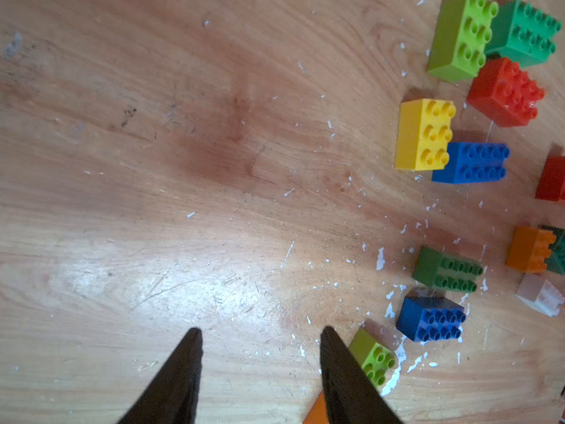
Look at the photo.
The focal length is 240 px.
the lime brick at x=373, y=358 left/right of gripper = right
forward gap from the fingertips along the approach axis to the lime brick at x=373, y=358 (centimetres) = 6
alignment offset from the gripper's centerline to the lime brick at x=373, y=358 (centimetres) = right: 10; down: 11
